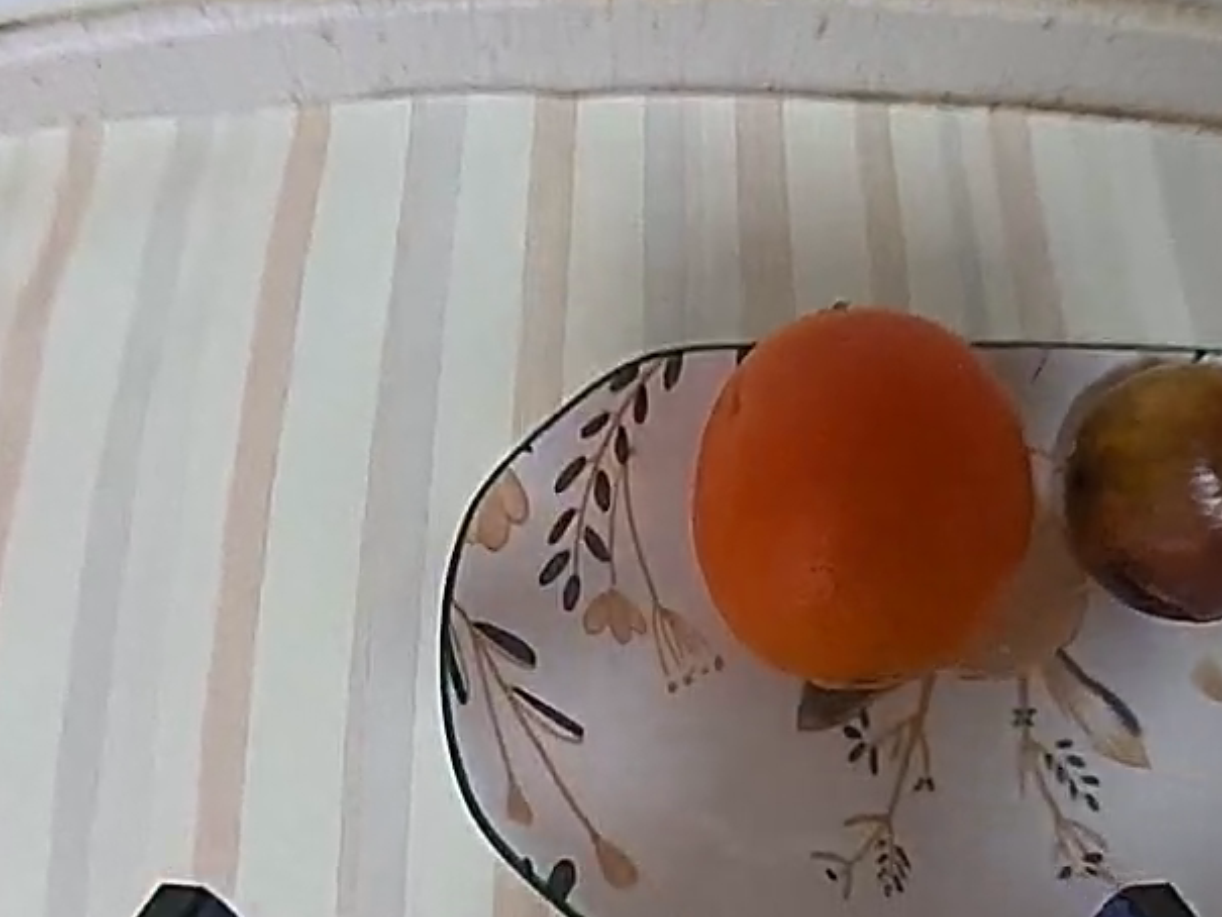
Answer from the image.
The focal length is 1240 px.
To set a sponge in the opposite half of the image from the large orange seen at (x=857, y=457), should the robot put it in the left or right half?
left
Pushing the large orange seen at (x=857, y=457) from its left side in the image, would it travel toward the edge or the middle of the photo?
the edge
